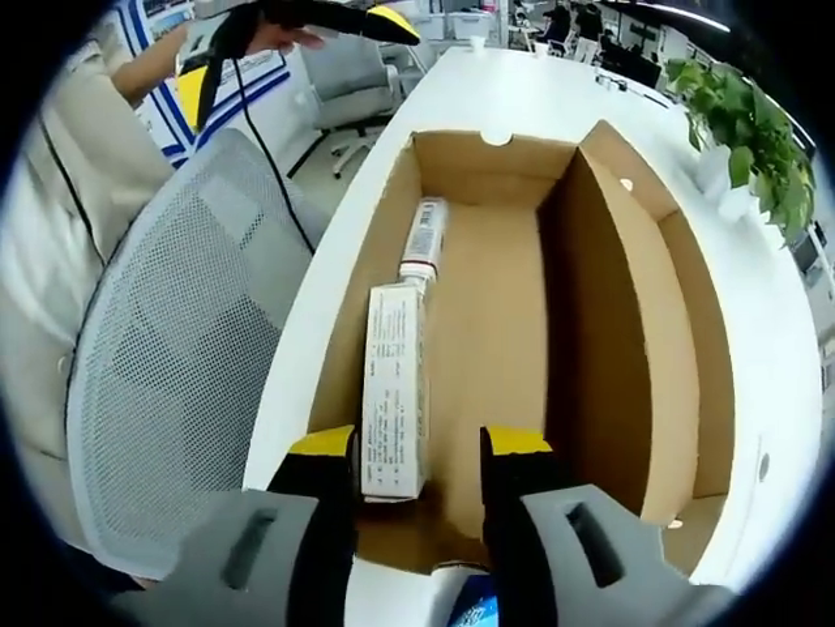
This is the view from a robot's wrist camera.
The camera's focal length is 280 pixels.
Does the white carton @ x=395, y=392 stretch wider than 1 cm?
Yes.
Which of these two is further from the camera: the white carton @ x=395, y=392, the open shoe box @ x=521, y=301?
The open shoe box.
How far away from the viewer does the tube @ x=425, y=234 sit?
About 22.3 cm.
